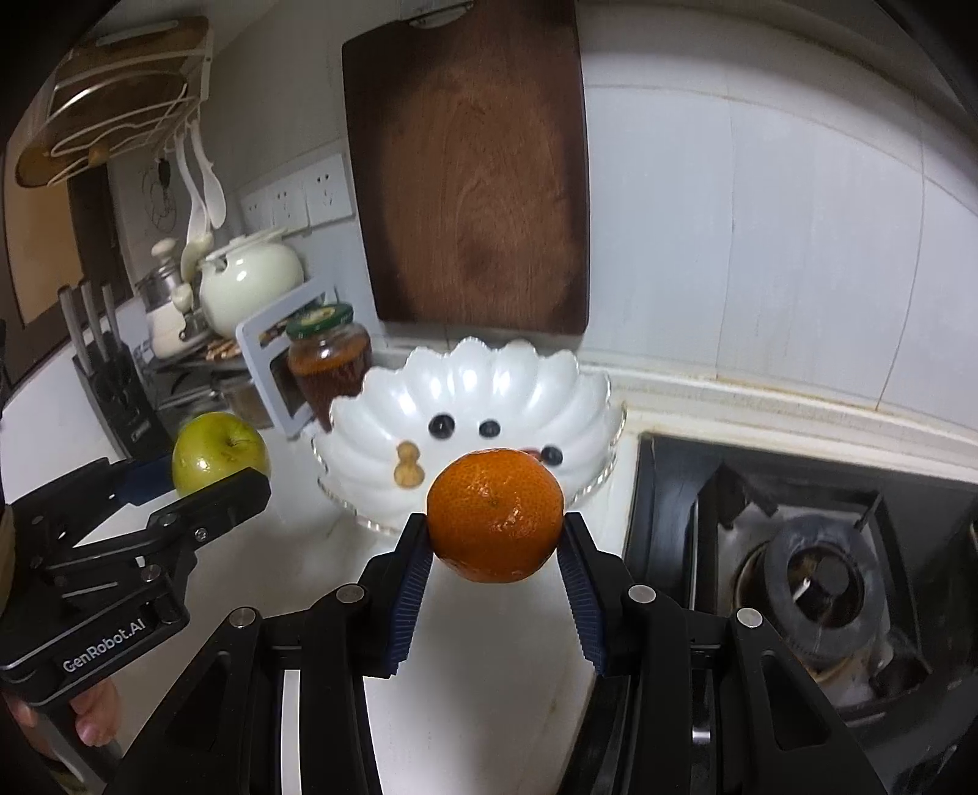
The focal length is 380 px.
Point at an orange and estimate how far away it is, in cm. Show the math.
Location: (497, 503)
Endpoints: (427, 516), (562, 516)
Span in pixels = 562 − 427 = 135 px
Real span ≈ 4.1 cm
Distance from the camera = focal length × real span ÷ span in pixels = 380 × 4.1 ÷ 135 = 11.5 cm
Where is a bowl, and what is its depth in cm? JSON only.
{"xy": [477, 395], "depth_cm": 44.1}
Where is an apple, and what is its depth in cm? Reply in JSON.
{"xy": [215, 445], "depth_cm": 11.9}
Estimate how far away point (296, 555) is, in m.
0.299
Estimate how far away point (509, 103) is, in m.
0.258
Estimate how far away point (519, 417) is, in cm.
41.8
